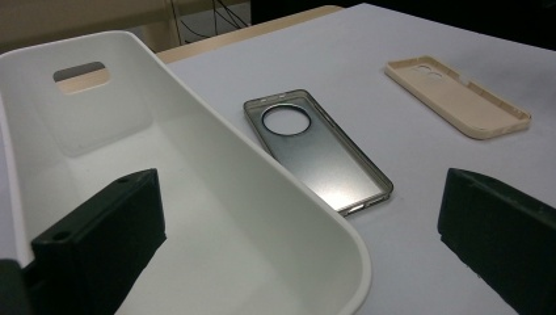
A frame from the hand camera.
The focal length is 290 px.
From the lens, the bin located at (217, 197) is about 22.1 centimeters away.
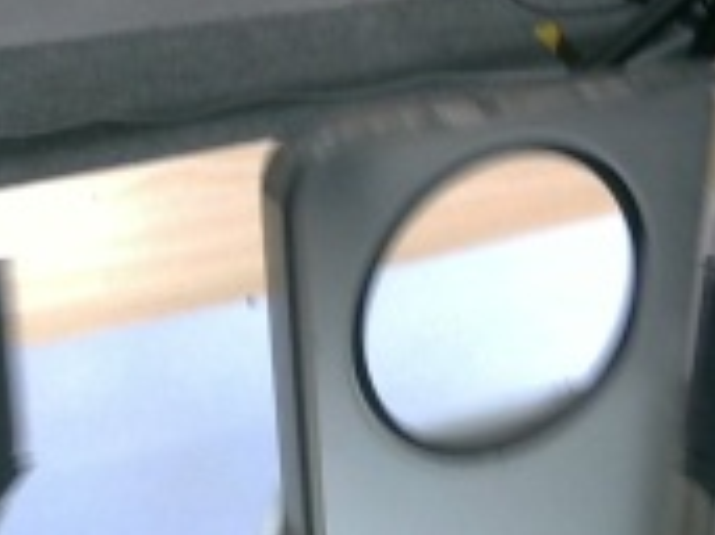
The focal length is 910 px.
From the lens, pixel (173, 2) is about 165.9 centimeters away.
